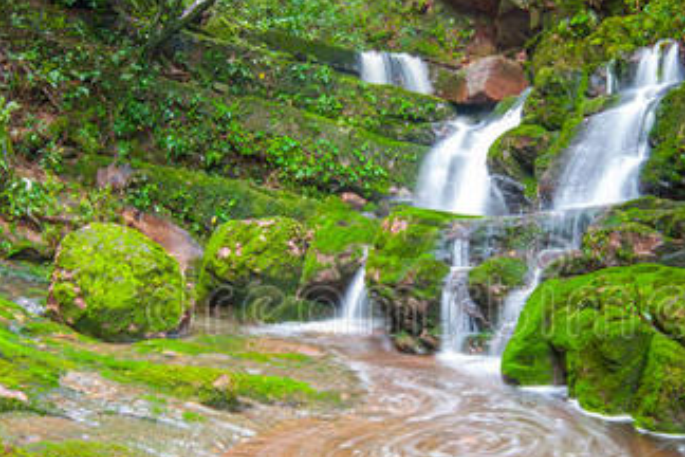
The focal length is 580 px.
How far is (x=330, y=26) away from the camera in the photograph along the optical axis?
14301mm

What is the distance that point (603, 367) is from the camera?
476cm

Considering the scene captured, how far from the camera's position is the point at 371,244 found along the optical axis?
9.38 meters

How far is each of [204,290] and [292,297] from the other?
1.30 meters

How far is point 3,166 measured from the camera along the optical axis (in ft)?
29.7

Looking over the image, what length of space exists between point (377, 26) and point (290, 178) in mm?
8546

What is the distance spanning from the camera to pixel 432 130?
1450 cm

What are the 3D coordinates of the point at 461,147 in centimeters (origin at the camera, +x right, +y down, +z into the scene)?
(287, -183, 1349)

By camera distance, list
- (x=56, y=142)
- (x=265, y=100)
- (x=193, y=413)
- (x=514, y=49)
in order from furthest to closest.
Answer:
(x=514, y=49) > (x=265, y=100) > (x=56, y=142) > (x=193, y=413)

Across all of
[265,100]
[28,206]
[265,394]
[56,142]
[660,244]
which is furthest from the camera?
[265,100]

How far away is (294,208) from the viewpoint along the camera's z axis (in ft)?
37.4

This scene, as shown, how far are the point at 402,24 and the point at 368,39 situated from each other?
1390mm

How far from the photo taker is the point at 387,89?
48.9 feet

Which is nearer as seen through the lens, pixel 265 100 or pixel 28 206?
pixel 28 206

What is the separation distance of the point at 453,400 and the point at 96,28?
11050 millimetres

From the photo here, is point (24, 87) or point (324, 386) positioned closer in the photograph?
point (324, 386)

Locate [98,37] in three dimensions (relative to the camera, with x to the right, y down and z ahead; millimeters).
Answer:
(-4564, -3626, 12728)

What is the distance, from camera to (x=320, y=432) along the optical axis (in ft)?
13.1

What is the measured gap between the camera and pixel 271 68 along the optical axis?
14.2 metres

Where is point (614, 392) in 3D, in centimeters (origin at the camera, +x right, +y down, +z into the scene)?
(233, 140, 457)

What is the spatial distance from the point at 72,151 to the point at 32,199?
8.35 ft

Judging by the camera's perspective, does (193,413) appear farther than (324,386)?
No

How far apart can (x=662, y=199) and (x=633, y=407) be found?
168 inches
